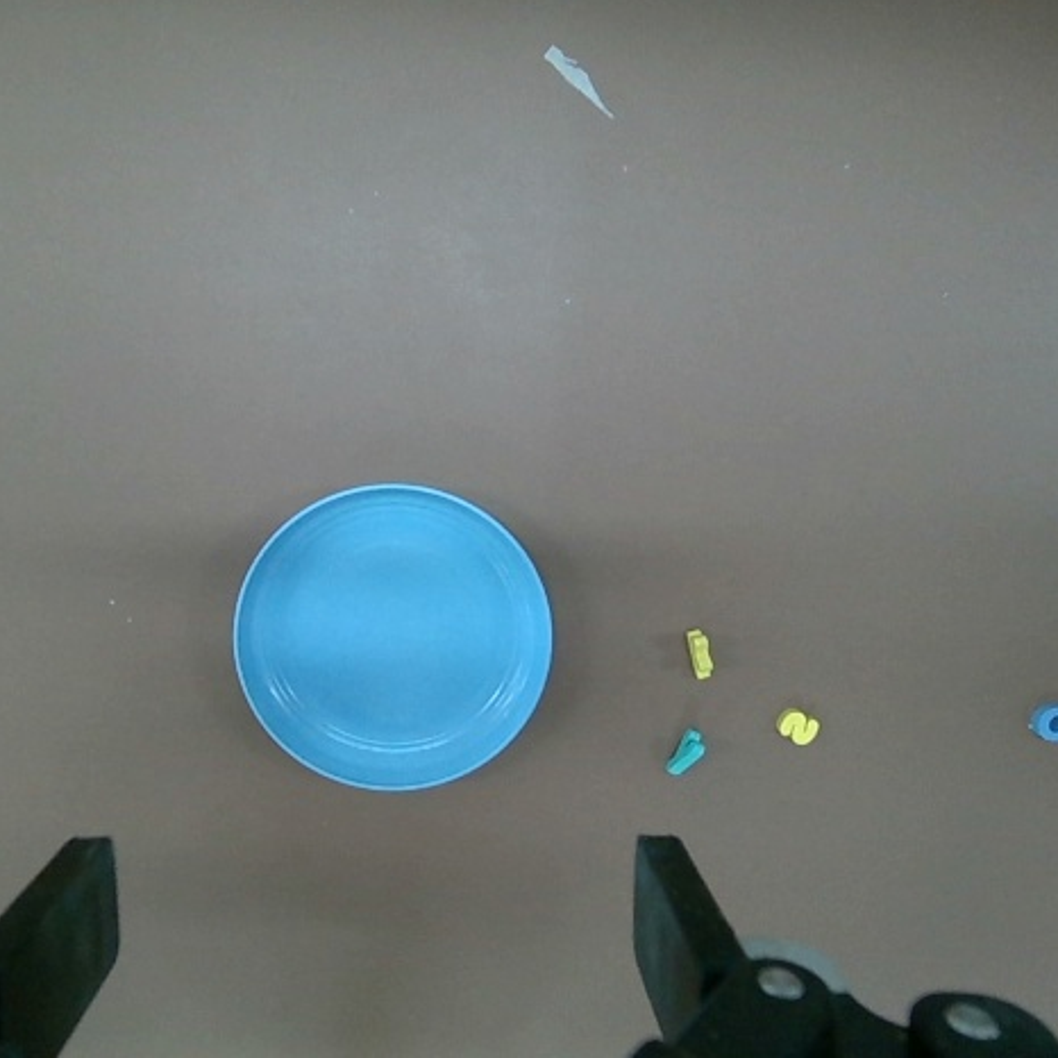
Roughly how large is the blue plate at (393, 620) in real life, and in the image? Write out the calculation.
Physical span ≈ 19.7 cm
Opposite edges: (234, 636), (550, 636)
Span in pixels = 550 − 234 = 316 px
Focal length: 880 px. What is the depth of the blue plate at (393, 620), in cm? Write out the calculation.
Distance from the camera = focal length × physical span / span in pixels = 880 × 19.7 / 316 = 54.9 cm
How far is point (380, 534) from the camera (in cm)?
55.8
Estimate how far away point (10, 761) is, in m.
0.58
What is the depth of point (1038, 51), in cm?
52.2
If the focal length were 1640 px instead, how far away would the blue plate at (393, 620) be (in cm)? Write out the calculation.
Distance from the camera = focal length × physical span / span in pixels = 1640 × 19.7 / 316 = 102.2 cm
